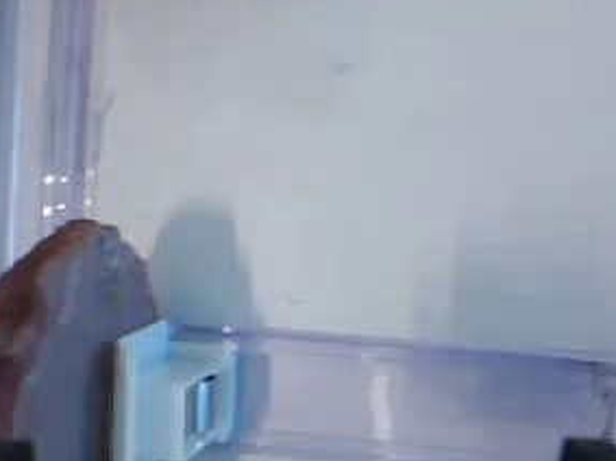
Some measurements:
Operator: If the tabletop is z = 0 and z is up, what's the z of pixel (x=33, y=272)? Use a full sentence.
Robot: Measured up from the tabletop, pixel (x=33, y=272) is at 0.077 metres.
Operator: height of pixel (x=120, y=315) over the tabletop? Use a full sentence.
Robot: Relative to the tabletop, the height of pixel (x=120, y=315) is 0.042 metres.
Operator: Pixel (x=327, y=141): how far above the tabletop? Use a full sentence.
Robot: Measured up from the tabletop, pixel (x=327, y=141) is at 0.000 metres.
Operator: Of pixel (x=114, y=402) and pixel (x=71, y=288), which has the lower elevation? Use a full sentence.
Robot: Of pixel (x=114, y=402) and pixel (x=71, y=288), pixel (x=114, y=402) is lower.
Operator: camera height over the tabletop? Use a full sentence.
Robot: The camera is 0.281 metres above the tabletop.
